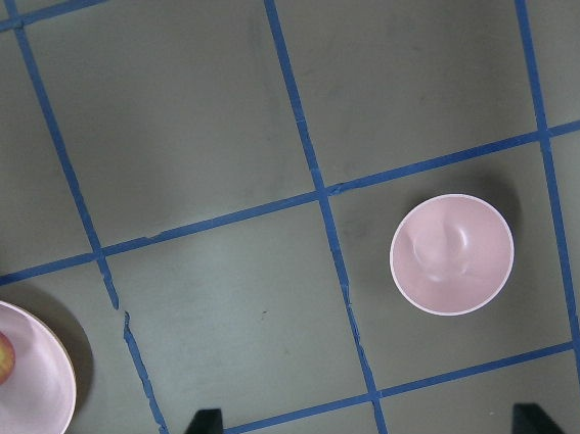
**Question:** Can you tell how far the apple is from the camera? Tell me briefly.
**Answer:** Close to 500 mm.

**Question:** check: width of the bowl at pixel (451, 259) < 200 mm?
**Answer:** yes

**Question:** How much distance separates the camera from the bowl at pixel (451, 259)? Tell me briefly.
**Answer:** Depth: 510 mm.

